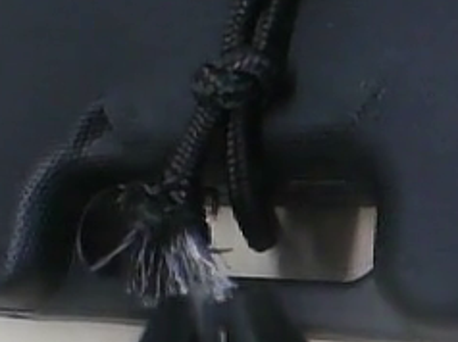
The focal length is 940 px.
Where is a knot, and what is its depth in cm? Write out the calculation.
Location: (237, 81)
Edge pixels: (192, 91), (276, 69)
Size in pixels = sqrt((276 - 192)^2 + (91 - 69)^2) = 87 px
True size: about 2.0 cm
Distance from the camera = focal length * true size / size in pixels = 940 * 2.0 / 87 = 21.6 cm
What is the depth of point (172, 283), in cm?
21.7
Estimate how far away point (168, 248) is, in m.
0.220
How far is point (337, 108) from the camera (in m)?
0.222
